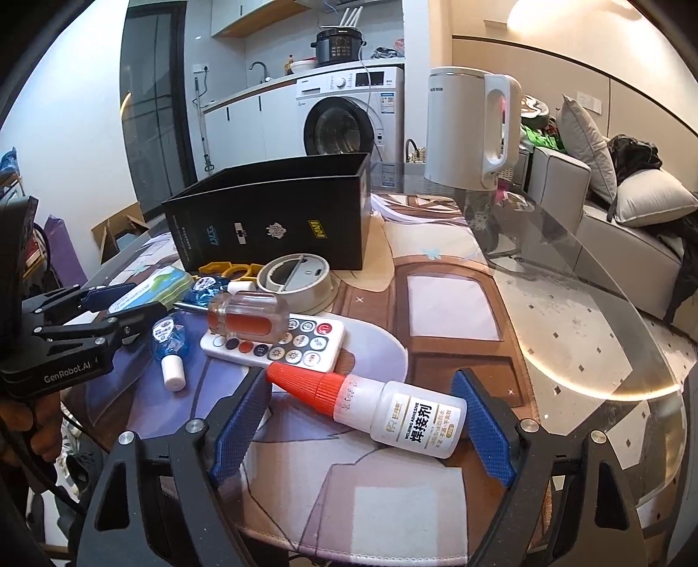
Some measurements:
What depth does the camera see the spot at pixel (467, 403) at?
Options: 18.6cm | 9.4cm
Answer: 9.4cm
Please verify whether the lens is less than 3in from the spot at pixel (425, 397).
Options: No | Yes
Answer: No
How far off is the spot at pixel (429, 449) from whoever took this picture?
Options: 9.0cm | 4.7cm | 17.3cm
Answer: 9.0cm
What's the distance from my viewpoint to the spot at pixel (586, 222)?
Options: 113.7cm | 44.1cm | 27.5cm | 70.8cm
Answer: 70.8cm
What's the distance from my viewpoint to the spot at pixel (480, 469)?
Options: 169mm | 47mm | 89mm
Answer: 89mm
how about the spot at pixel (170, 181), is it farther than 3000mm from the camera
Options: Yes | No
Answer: No
